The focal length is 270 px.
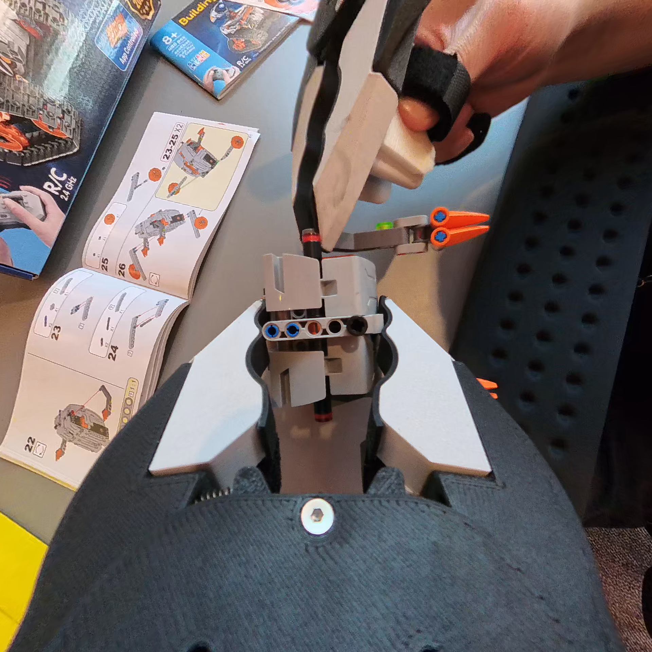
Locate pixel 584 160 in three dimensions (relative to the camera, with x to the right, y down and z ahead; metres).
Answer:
(0.193, -0.123, 0.204)

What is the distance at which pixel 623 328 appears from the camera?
18.2 cm

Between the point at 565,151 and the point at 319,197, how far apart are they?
221 millimetres

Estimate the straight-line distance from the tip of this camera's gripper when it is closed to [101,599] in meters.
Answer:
0.129

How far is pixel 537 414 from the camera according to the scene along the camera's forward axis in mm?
179

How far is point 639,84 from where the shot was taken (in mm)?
208

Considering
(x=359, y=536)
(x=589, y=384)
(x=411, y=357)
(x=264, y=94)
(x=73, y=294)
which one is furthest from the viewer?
(x=264, y=94)

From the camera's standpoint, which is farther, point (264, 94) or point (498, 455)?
point (264, 94)

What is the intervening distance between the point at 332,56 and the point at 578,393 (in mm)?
245

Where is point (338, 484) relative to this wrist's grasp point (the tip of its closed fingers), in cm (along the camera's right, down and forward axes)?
(1.0, 13.4, 5.4)

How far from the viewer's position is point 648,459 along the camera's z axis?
0.884 ft

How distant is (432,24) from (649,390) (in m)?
0.347

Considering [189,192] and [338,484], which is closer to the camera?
[338,484]

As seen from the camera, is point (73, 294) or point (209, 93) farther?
point (209, 93)

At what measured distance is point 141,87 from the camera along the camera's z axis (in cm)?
30.5

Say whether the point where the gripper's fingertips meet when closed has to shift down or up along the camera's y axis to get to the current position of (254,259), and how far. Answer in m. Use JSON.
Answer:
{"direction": "up", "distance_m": 0.046}

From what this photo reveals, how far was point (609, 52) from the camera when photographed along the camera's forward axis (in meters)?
0.156

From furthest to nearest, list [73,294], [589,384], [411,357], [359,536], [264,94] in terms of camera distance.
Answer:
[264,94], [73,294], [589,384], [411,357], [359,536]

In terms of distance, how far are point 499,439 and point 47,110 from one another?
0.394m

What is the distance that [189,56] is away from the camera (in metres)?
0.295

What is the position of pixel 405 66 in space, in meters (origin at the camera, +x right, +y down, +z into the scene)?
(0.031, -0.100, 0.105)

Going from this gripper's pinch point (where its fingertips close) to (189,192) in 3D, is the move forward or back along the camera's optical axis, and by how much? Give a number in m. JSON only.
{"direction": "forward", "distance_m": 0.116}

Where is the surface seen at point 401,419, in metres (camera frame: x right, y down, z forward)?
(0.020, 0.025, 0.072)

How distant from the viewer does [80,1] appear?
24.2 centimetres

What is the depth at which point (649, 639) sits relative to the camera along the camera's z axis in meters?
0.685

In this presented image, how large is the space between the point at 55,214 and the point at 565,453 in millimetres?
449

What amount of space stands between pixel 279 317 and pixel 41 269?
0.286m
